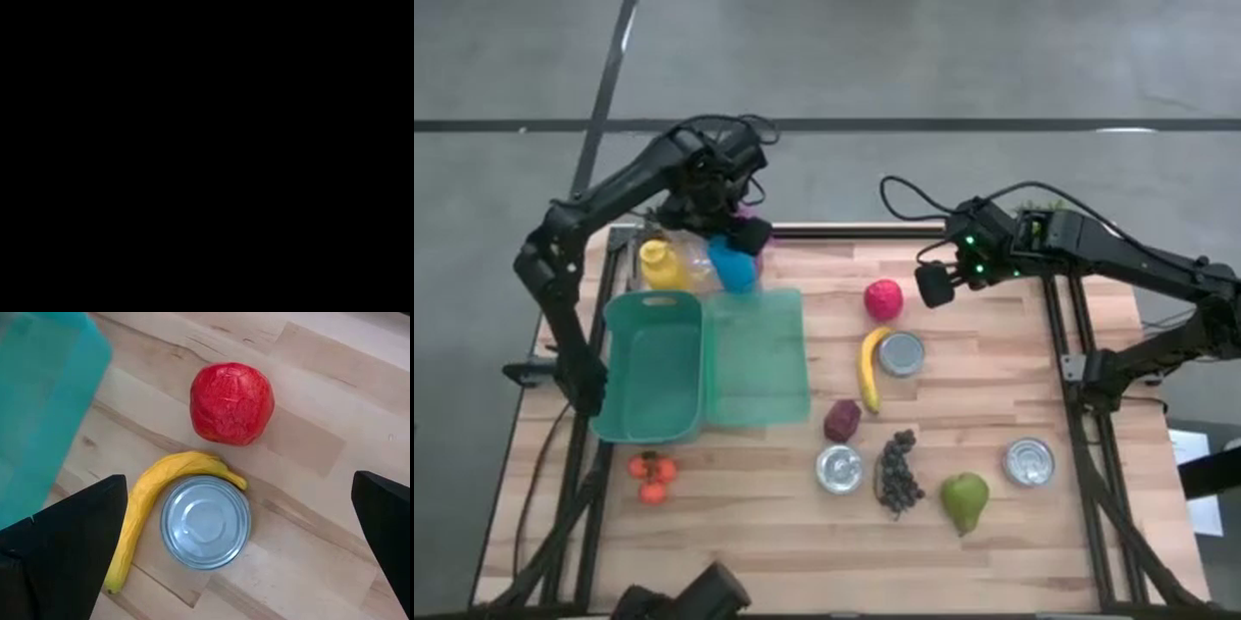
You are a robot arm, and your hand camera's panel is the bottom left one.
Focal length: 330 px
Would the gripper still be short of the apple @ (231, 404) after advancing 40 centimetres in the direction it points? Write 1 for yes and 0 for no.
0
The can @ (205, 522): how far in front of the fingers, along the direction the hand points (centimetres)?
16.7 centimetres
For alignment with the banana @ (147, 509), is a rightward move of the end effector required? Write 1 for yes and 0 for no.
0
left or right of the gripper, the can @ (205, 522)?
Left
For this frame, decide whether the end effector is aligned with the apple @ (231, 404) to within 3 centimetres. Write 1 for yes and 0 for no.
1
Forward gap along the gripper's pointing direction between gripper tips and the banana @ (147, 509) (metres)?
0.188 metres
